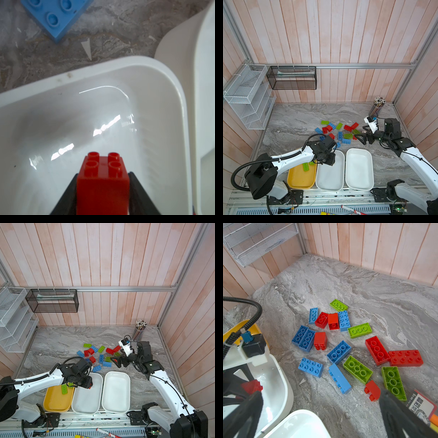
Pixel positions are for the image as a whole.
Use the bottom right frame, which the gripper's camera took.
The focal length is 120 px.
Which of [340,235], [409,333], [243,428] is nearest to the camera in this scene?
[243,428]

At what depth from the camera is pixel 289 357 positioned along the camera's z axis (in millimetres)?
373

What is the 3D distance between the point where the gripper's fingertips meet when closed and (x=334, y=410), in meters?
0.222

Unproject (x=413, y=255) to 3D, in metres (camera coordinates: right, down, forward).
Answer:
(0.283, -0.244, 0.439)

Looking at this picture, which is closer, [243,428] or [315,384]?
[243,428]

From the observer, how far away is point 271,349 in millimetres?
400

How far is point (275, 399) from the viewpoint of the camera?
1.004ft

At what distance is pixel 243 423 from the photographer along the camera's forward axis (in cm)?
6.7

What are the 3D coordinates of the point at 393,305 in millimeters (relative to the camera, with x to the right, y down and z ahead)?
(203, -78, 412)

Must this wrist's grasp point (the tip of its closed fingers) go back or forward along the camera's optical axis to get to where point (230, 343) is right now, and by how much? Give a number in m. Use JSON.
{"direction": "forward", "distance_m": 0.085}

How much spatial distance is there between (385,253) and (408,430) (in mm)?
567

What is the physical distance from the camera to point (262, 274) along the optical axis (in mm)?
672

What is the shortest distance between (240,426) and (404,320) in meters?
0.418

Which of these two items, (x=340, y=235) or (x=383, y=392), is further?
(x=340, y=235)

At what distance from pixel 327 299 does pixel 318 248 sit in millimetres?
417

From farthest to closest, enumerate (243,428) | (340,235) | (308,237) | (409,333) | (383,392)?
(308,237) → (340,235) → (409,333) → (383,392) → (243,428)

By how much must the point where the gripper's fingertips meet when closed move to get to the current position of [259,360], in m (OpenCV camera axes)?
(-0.121, 0.003, 0.115)

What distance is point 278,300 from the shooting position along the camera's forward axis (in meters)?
0.540

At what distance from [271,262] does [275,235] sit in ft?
0.498

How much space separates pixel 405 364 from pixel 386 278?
1.073 feet

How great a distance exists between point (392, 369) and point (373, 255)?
1.487 ft

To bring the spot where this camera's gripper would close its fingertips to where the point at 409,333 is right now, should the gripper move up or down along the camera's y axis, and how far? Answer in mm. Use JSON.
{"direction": "up", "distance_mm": 40}

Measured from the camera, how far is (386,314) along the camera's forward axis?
0.399 metres

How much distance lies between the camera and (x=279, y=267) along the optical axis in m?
0.723

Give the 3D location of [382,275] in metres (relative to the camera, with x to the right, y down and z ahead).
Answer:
(0.205, -0.205, 0.499)

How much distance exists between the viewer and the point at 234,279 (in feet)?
1.923

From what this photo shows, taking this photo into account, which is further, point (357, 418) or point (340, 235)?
point (340, 235)
